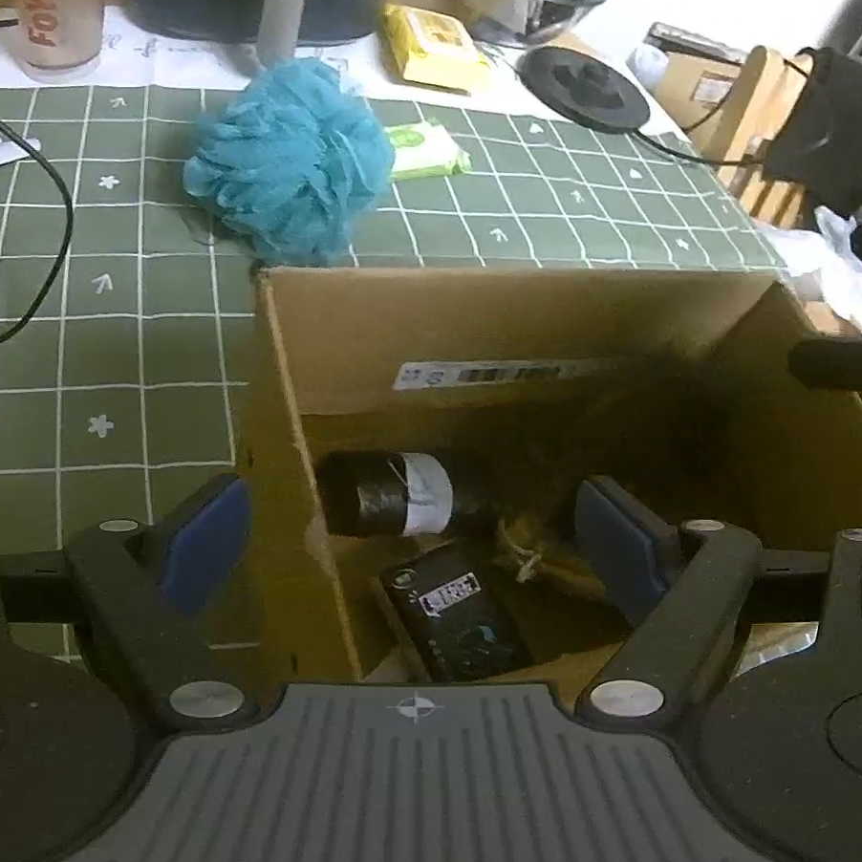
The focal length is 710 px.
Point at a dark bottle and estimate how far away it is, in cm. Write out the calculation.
Location: (370, 492)
Edge pixels: (406, 453), (406, 534)
Apparent size = 534 - 453 = 81 px
True size ≈ 4.0 cm
Distance from the camera = focal length · true size / apparent size = 710 · 4.0 / 81 = 35.1 cm
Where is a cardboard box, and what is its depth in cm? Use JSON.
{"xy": [688, 376], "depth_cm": 37.2}
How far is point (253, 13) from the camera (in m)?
0.58
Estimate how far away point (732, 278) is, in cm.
32.0
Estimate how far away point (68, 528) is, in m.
0.32
